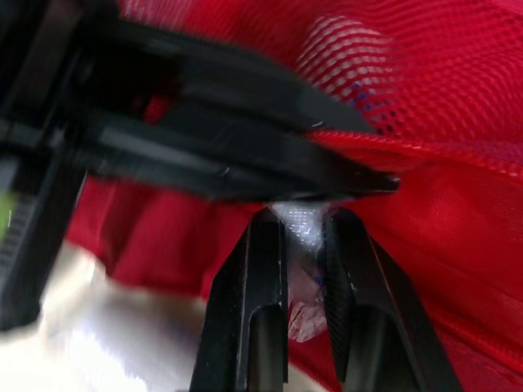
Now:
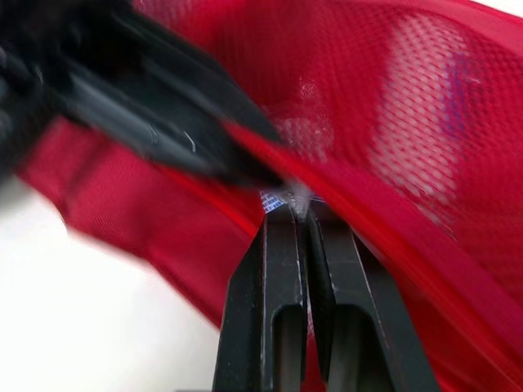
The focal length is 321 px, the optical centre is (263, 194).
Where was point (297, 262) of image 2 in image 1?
on the gripper
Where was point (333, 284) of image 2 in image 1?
on the gripper
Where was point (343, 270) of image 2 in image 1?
on the gripper
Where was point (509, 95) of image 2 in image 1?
out of view
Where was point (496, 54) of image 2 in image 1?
out of view
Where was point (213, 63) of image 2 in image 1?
moved
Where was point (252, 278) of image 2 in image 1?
on the gripper
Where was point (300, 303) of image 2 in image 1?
on the gripper
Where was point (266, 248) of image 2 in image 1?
on the gripper
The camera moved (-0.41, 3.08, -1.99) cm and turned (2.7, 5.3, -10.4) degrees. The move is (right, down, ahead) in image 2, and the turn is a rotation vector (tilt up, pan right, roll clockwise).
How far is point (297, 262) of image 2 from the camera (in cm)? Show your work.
Match in image 1: it moves with the camera, so can't triangulate
Depth ~ 6.5 cm
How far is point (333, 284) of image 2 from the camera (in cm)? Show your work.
Match in image 1: it moves with the camera, so can't triangulate
Depth ~ 6.2 cm
